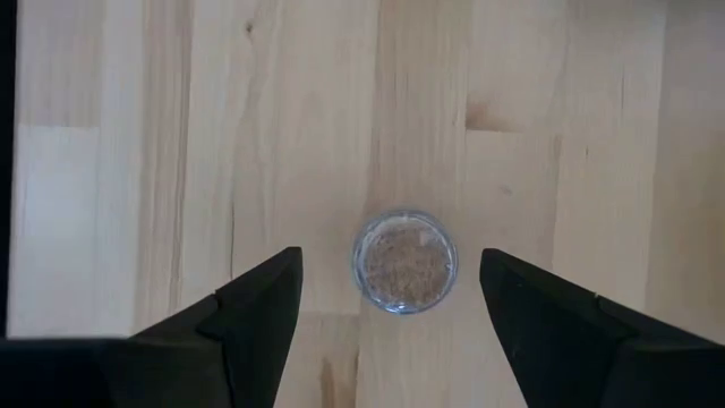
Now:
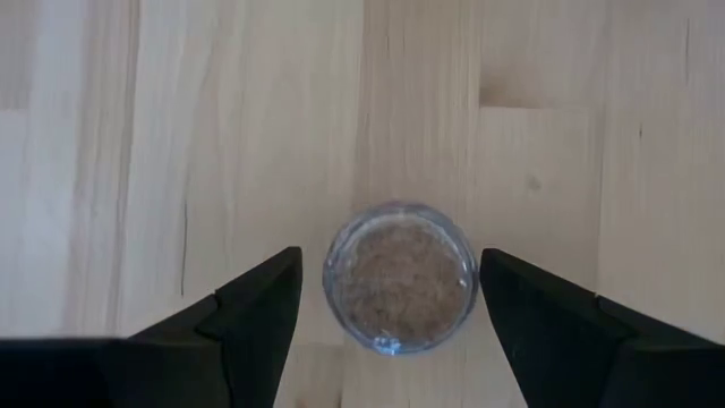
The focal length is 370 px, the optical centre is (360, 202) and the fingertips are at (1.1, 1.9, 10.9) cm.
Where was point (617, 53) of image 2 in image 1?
[571, 89]
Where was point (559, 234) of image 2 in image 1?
[524, 230]
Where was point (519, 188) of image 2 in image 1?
[495, 194]
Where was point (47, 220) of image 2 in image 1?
[118, 217]
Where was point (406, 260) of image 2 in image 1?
[410, 250]
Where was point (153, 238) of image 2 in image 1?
[206, 232]
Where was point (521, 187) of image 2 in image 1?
[496, 193]
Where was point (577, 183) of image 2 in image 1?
[539, 190]
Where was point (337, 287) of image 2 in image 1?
[363, 267]
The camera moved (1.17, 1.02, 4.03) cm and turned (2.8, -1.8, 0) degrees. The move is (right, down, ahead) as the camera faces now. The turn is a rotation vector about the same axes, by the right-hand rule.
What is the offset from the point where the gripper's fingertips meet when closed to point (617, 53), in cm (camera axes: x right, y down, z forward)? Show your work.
In image 1: (571, 89)
Lens distortion: small
Without the rotation = (571, 89) rotated by (-2.8, 1.8, 0) degrees = (584, 107)
Shift in y = 107 - 53 = 54 px
Pixels from centre = 107 - 202 = -95 px
Depth = (focal length × move down - pixels from centre × move ahead) / shift = (370 × 1.02 - (-95) × 4.03) / 54 = (377.4 - (-382.85)) / 54 = 760.25 / 54 = 14.1 cm
Right of the camera ≈ 10.0 cm
Down from the camera ≈ -5.7 cm
Offset = (right, down, depth) - fingertips = (10.0, -5.7, 14.1) - (1.1, 1.9, 10.9) = (8.9, -7.6, 3.2) cm
If I closed now, would that point be between the fingertips? no
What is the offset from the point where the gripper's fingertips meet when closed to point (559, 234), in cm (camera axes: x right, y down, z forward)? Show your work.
In image 1: (524, 230)
Lens distortion: small
Without the rotation = (524, 230) rotated by (-2.8, 1.8, 0) degrees = (539, 249)
Shift in x = 539 - 559 = -20 px
Pixels from centre = 539 - 360 = 179 px
Depth = (focal length × move right - pixels from centre × move ahead) / shift = (370 × 1.17 - 179 × 4.03) / (-20) = (432.9 - 721.37) / (-20) = -288.47 / (-20) = 14.4 cm
Right of the camera = (x - centre x) × depth / focal length = (559 - 360) × 14.4 / 370 = 7.7 cm
Down from the camera = (y - centre y) × depth / focal length = (234 - 202) × 14.4 / 370 = 1.2 cm
Offset = (right, down, depth) - fingertips = (7.7, 1.2, 14.4) - (1.1, 1.9, 10.9) = (6.6, -0.7, 3.5) cm
If I closed now, would that point be between the fingertips? no
